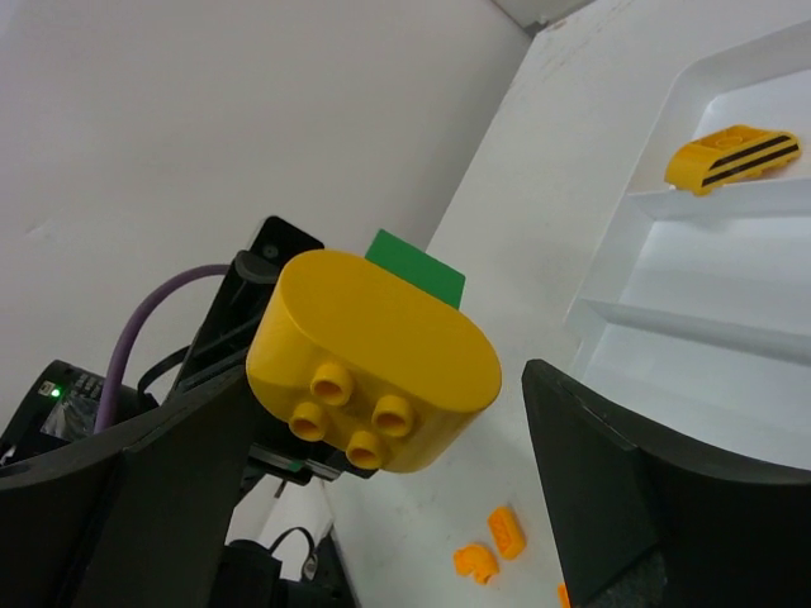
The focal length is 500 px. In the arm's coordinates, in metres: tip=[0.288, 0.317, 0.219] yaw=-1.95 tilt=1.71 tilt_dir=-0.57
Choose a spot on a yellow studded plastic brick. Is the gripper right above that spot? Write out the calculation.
Yellow studded plastic brick: at (375, 370)
Where the gripper would land: (757, 558)
Error right in the image ~ 0.027 m (measured parallel to the ground, though from here the point appears left of the landing spot)
Error up in the image ~ -0.035 m (measured parallel to the ground, though from here the point appears above the landing spot)
Image right, in the arm's axes = (cos(yaw), sin(yaw)) = (cos(-1.95), sin(-1.95)) = (-0.370, -0.929)
Image up, in the arm's axes = (-sin(yaw), cos(yaw)) = (0.929, -0.370)
Move = error right * image right + error up * image up = 0.027 * (-0.370, -0.929) + (-0.035) * (0.929, -0.370) = (-0.043, -0.012) m
New position = tip + move = (0.288, 0.317) + (-0.043, -0.012) = (0.245, 0.305) m
Distance to move = sqrt((-0.043)**2 + (-0.012)**2) = 0.045 m
Lined up (within 0.02 m)? 0.045 >= 0.02, so no
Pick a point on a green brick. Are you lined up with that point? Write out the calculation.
Green brick: at (389, 252)
Where the gripper would land: (757, 558)
Error right in the image ~ 0.023 m (measured parallel to the ground, though from here the point appears left of the landing spot)
Error up in the image ~ 0.021 m
Image right, in the arm's axes = (cos(yaw), sin(yaw)) = (cos(-1.95), sin(-1.95)) = (-0.370, -0.929)
Image up, in the arm's axes = (-sin(yaw), cos(yaw)) = (0.929, -0.370)
Move = error right * image right + error up * image up = 0.023 * (-0.370, -0.929) + 0.021 * (0.929, -0.370) = (0.011, -0.029) m
New position = tip + move = (0.288, 0.317) + (0.011, -0.029) = (0.299, 0.288) m
Distance to move = sqrt(0.011**2 + (-0.029)**2) = 0.031 m
Lined up (within 0.02 m)? 0.031 >= 0.02, so no
